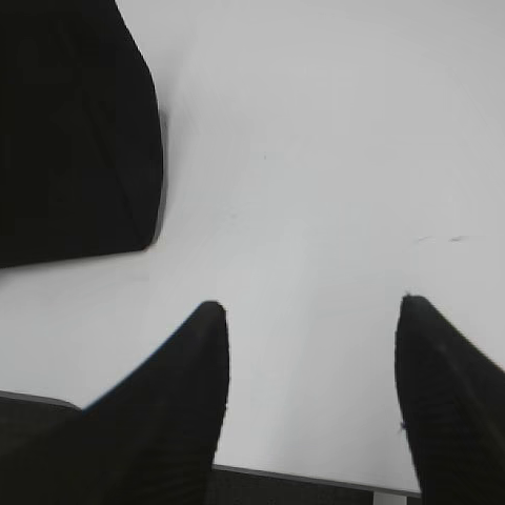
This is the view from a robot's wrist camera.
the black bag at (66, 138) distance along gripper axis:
7.3in.
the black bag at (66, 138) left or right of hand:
Left.
